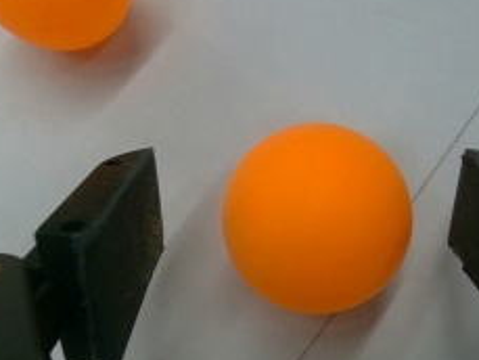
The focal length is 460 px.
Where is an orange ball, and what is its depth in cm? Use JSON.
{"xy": [316, 204], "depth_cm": 8.1}
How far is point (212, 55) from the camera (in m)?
0.13
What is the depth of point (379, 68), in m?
0.13
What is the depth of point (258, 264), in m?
0.09
